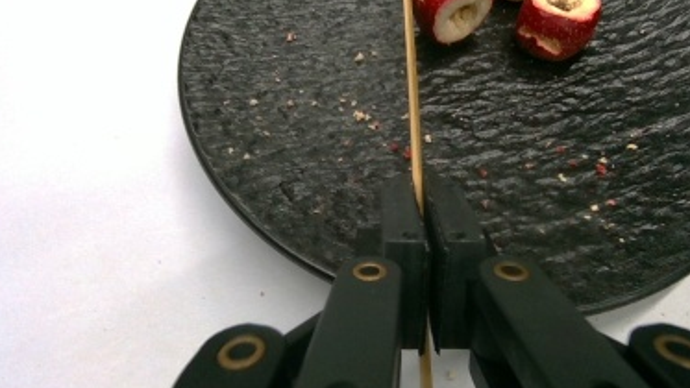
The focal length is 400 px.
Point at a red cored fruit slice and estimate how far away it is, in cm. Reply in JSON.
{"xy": [559, 13], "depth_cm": 14.3}
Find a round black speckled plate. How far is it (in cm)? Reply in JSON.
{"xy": [600, 150], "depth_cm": 13.6}
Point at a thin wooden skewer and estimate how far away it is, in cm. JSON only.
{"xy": [426, 364], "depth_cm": 8.9}
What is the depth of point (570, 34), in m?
0.145
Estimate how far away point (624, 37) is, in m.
0.159
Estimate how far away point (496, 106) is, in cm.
14.8
